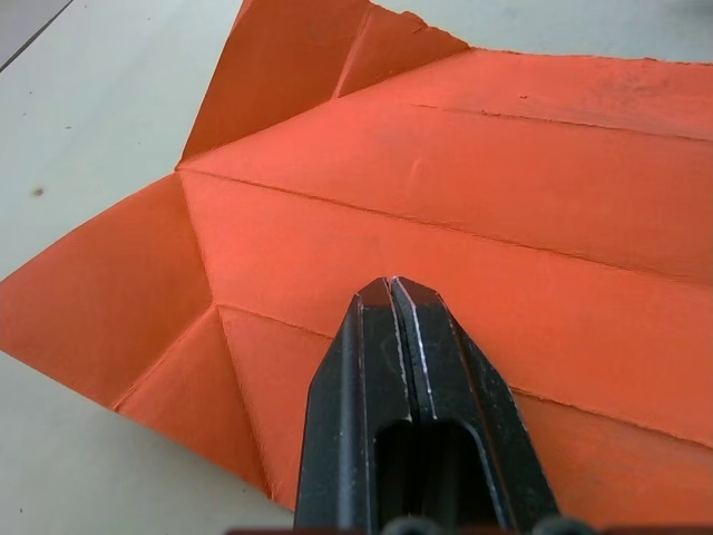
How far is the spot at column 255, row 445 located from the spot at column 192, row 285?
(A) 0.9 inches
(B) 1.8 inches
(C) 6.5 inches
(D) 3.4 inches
B
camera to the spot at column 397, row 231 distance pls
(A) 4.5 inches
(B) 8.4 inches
A
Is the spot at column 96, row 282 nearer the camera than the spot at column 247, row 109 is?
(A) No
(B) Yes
B
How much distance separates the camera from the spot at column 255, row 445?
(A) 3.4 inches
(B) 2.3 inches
A
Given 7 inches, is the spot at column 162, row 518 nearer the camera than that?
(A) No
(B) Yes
B
